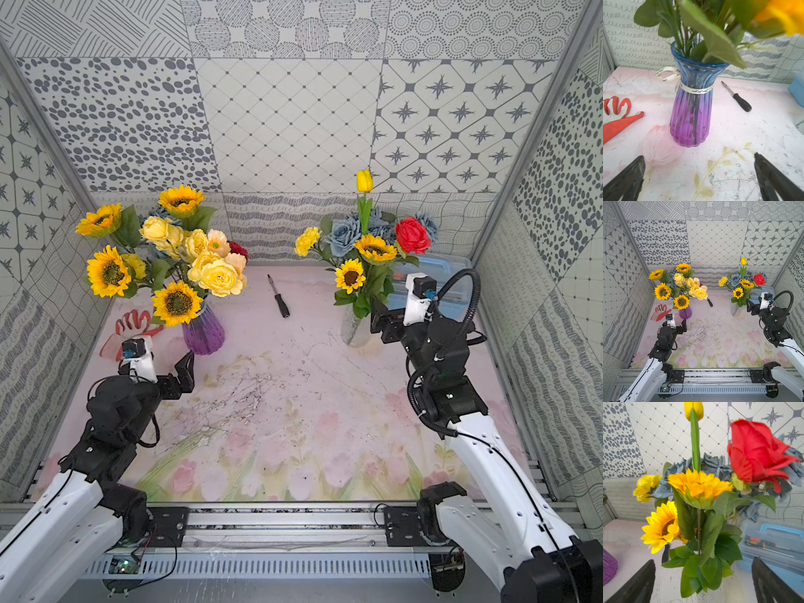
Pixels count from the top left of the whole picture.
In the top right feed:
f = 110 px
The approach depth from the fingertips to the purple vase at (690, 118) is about 121 mm.
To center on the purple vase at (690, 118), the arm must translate left.
